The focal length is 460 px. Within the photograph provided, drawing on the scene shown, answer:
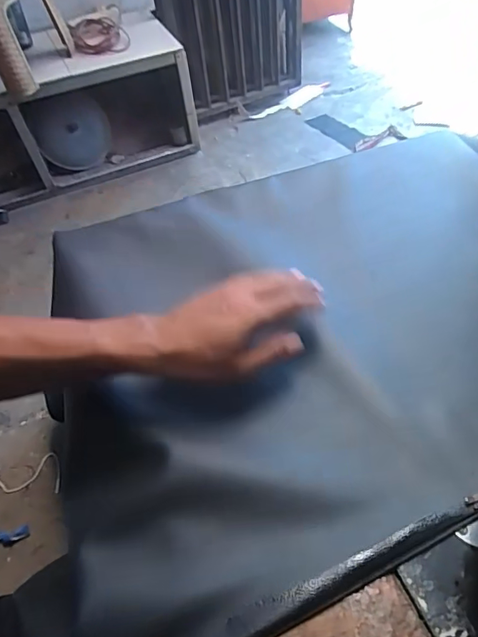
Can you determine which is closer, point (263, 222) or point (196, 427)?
point (196, 427)

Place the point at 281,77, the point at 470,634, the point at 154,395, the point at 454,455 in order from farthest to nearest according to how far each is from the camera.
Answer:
the point at 281,77 > the point at 154,395 > the point at 454,455 > the point at 470,634

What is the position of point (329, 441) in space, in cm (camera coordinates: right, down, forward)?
(8.5, 11.2, 40.1)

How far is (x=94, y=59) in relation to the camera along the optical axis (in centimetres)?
151.6

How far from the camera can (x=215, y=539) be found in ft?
1.164

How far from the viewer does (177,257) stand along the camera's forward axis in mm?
556

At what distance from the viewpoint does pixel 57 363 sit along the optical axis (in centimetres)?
38.7

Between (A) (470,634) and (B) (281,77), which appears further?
(B) (281,77)

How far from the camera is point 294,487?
0.374 m

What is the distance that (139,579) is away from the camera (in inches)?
13.77

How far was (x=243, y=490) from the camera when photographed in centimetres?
37.7

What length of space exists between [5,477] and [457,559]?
1117mm

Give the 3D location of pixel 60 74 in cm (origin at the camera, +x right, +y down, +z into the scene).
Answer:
(-53.3, -74.5, 150.5)

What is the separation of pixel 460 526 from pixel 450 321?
22.4 centimetres

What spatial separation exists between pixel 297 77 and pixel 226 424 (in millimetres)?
2335

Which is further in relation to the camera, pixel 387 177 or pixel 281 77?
pixel 281 77

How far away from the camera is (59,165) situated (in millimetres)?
1708

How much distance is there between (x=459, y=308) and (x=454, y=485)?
0.717 feet

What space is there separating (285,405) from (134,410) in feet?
0.455

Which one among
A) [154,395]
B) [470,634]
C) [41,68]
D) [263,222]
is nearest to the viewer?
[470,634]

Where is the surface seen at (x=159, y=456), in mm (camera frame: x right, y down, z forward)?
(-65, 121, 397)

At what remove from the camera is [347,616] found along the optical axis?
319 mm

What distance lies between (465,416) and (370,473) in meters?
0.112
